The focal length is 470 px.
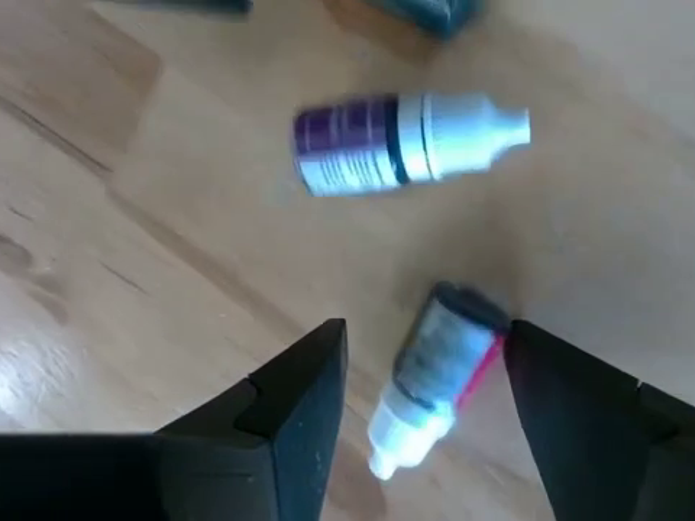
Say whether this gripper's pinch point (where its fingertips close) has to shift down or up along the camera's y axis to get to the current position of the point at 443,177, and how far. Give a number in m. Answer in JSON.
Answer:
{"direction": "up", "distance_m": 0.037}

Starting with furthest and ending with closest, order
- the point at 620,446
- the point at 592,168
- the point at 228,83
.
the point at 228,83
the point at 592,168
the point at 620,446

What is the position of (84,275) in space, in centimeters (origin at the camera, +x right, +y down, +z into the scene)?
(-7.3, 0.4, 13.8)

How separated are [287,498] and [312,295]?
54 millimetres

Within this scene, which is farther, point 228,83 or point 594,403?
point 228,83

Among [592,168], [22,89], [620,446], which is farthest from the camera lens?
[22,89]

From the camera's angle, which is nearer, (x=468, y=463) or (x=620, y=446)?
(x=620, y=446)

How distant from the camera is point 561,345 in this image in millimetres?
88

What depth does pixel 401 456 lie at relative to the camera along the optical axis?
3.89 inches

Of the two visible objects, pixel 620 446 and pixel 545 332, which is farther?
pixel 545 332

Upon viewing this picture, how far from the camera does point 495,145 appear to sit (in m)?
0.08

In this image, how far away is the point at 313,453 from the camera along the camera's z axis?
76 millimetres

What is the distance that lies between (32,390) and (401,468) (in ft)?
0.39

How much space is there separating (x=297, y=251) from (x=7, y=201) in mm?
92

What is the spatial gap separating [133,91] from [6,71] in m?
0.04

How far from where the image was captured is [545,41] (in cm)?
8.6

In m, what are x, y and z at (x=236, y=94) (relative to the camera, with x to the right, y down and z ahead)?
(-0.025, -0.038, 0.112)

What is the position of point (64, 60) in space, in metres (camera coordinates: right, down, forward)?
(-0.073, -0.052, 0.129)

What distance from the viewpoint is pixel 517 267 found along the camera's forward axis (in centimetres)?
9.4

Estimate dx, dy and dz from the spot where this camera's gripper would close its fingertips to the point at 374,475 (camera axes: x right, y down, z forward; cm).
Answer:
(-1.5, 3.2, 0.6)

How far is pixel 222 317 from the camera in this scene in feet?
0.40

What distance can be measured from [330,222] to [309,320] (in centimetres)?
2.4

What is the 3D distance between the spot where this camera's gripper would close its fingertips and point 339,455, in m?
0.04

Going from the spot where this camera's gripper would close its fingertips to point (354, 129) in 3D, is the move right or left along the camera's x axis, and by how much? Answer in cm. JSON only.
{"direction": "left", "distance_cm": 2.0}

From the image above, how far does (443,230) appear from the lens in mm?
98

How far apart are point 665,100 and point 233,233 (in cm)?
9.6

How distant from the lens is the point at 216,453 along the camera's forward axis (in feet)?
0.14
